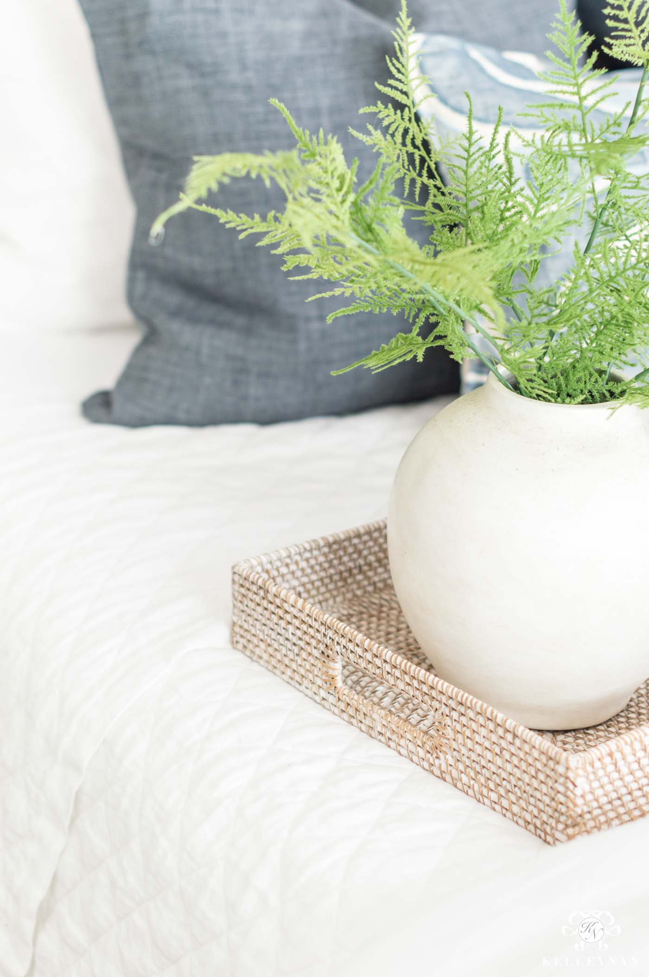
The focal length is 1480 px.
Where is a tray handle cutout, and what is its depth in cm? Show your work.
Position in the image: (381, 715)
Opposite edges: (322, 659), (441, 756)
Span in the image = √((441 − 322)² + (756 − 659)²) = 154 px
Physical span ≈ 11.0 cm
Depth = focal length × physical span / span in the image = 1480 × 11.0 / 154 = 105.7 cm
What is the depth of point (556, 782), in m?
0.941
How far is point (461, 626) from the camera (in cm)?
100.5
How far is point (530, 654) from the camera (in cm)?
98.9
